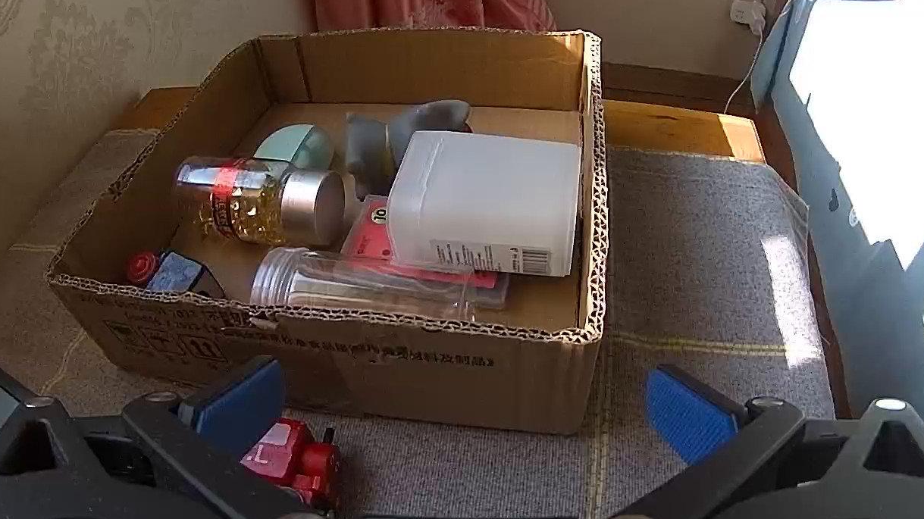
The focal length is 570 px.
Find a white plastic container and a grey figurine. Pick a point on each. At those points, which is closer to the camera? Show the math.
White plastic container: pixel (471, 201), depth ≈ 24.7 cm
Grey figurine: pixel (374, 147), depth ≈ 31.1 cm
Depths: 24.7 < 31.1
Closer to the camera: white plastic container
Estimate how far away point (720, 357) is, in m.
0.261
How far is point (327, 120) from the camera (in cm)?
40.4
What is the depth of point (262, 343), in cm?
21.2
